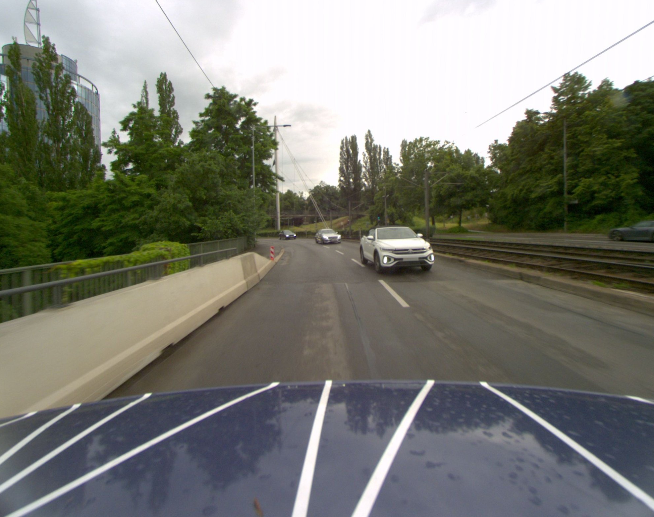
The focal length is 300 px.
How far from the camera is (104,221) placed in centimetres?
2123

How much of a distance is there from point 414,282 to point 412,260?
1831 millimetres

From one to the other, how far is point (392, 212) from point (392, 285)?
225ft

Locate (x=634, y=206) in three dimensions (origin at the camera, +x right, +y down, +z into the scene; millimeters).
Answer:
(25481, -4363, 24507)

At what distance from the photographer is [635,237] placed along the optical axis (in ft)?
57.6

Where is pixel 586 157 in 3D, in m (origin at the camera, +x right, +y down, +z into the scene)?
(22.91, -8.95, 25.74)

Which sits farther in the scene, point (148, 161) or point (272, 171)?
point (272, 171)

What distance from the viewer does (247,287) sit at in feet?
26.8

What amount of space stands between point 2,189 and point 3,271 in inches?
781

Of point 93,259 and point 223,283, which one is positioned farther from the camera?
point 93,259

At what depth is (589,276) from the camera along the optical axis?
341 inches

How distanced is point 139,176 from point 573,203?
38636 millimetres

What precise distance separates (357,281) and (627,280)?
701cm

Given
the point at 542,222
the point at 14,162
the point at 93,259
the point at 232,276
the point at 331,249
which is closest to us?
the point at 232,276

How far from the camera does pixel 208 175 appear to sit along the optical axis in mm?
20137

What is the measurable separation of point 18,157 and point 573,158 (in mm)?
61259

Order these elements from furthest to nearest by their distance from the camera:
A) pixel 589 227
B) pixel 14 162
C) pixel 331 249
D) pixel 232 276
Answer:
1. pixel 14 162
2. pixel 589 227
3. pixel 331 249
4. pixel 232 276

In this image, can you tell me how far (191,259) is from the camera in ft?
35.7

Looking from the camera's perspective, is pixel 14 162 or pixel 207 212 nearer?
pixel 207 212

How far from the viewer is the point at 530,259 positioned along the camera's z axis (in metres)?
11.8

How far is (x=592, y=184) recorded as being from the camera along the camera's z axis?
25.0 m

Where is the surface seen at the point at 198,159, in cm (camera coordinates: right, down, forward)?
(-853, -657, 1953)

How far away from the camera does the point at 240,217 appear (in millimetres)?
18725
